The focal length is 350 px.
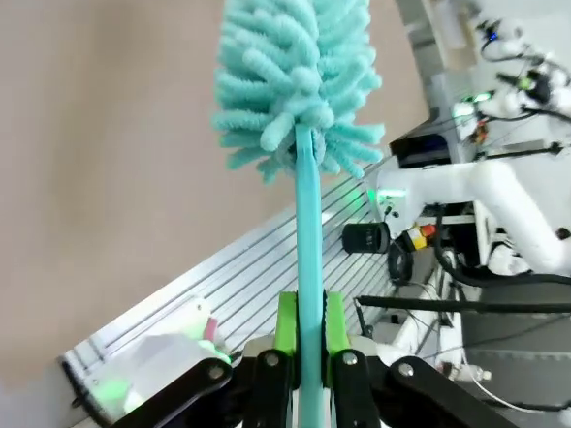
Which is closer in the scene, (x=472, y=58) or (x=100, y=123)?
(x=100, y=123)

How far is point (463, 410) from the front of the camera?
73mm

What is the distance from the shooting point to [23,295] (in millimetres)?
259

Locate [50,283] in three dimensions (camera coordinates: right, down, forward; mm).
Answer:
(-226, 66, 281)

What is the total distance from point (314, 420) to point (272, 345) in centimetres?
3.7

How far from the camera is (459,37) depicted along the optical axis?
189.5cm

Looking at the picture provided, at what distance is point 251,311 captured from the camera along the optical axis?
0.653 metres

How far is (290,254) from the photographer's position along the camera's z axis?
2.442 ft

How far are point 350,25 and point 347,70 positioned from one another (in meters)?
0.024

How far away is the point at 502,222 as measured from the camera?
2.586 feet

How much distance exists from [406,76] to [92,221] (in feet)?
3.012

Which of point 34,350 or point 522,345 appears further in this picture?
point 522,345

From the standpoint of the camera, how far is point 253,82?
138mm

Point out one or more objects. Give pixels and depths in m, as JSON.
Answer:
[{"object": "duster", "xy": [296, 65], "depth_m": 0.133}]

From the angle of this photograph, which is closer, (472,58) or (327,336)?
(327,336)

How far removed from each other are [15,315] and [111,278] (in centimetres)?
11.1

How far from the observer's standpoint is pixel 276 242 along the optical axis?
716mm

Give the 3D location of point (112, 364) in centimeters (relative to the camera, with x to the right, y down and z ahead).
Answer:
(-25.4, 22.0, 44.0)
